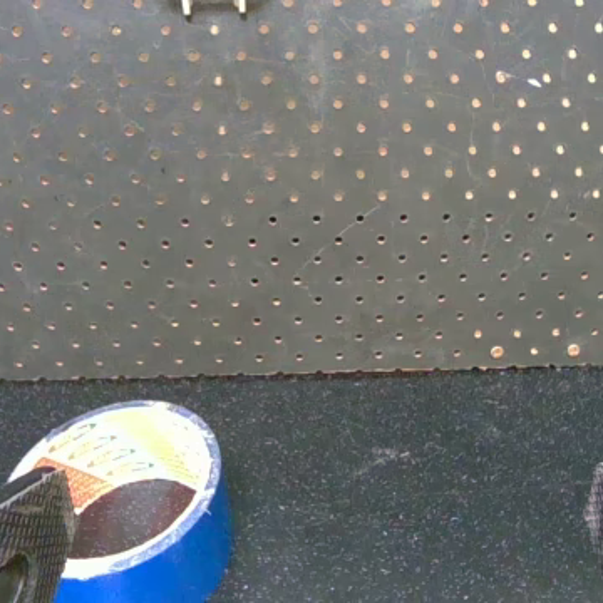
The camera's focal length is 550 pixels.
(1) Reading the camera's view from left to right, is the gripper reached after the blue tape roll @ column 170, row 570?
Solution: yes
(2) From the wrist camera's view, on which side of the gripper, right or left, could another object sit while sharing the blue tape roll @ column 170, row 570's side?
Solution: left
